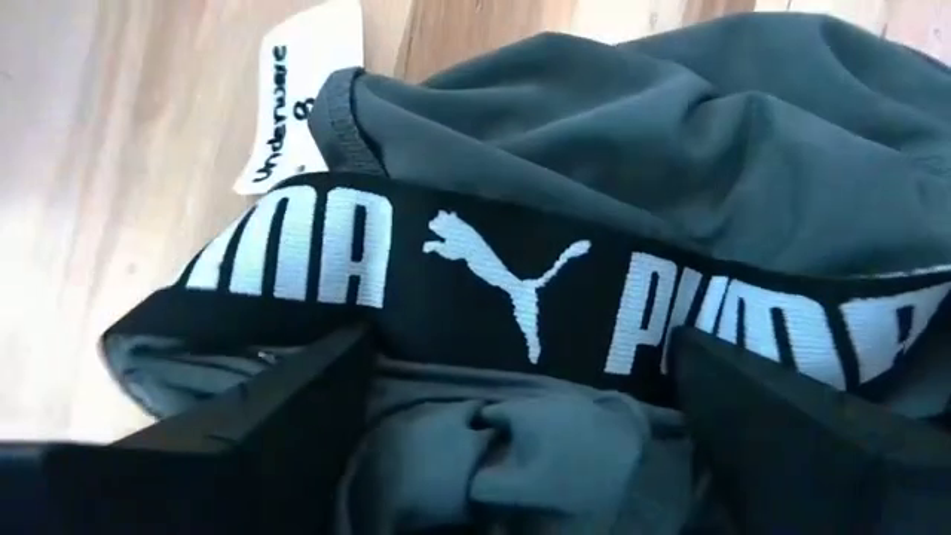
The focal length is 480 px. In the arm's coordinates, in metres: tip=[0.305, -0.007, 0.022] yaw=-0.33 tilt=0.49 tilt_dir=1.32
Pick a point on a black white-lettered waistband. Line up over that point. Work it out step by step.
Black white-lettered waistband: pixel (520, 275)
Going straight down, the gripper lands at: (523, 355)
Gap right in the picture ≈ -0.001 m
Gap up in the picture ≈ 0.018 m
Picture right, in the arm's axes = (cos(yaw), sin(yaw)) = (cos(-0.33), sin(-0.33)) = (0.946, -0.324)
Picture up, in the arm's axes = (-sin(yaw), cos(yaw)) = (0.324, 0.946)
Move = gap right × picture right + gap up × picture up = -0.001 × (0.946, -0.324) + 0.018 × (0.324, 0.946) = (0.005, 0.017) m
New position = tip + move = (0.305, -0.007) + (0.005, 0.017) = (0.310, 0.010) m
Length of the move = √(0.005² + 0.017²) = 0.018 m
Lined up before the move (within 0.02 m)? 0.018 < 0.02, so yes
